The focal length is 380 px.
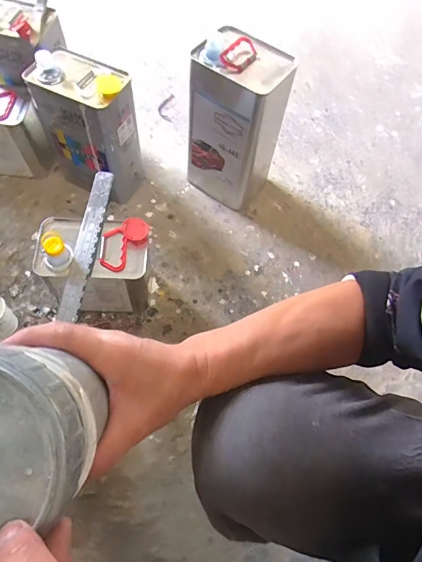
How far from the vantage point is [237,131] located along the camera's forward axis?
0.709m

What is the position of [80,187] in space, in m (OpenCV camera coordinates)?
(-0.301, -0.216, 0.887)

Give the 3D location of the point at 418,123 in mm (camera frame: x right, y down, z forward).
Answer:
(562, -426, 1037)

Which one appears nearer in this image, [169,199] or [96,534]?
[96,534]

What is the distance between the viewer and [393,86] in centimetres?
106.6

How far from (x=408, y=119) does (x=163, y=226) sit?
74.5 centimetres

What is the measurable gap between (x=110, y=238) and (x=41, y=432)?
506 millimetres

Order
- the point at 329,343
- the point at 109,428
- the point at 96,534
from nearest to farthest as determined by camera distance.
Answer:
the point at 109,428, the point at 329,343, the point at 96,534

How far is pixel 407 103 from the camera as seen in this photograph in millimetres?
1061

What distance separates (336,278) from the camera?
796 millimetres

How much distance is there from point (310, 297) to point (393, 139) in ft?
2.831

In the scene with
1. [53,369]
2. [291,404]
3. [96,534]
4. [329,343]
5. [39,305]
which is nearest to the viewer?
[53,369]

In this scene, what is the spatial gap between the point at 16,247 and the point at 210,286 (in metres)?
0.417

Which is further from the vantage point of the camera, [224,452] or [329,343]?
[329,343]

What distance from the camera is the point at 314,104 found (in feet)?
3.446

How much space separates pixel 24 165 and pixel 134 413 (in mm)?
753

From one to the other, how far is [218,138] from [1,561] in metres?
0.720

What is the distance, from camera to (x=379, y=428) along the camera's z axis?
0.325 metres

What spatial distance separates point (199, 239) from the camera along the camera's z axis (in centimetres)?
85.5

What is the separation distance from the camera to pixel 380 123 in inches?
40.09

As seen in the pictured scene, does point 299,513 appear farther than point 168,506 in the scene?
No

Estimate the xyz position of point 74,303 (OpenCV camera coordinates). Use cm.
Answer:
(-21.4, 3.6, 60.3)

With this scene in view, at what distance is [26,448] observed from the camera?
0.554 feet
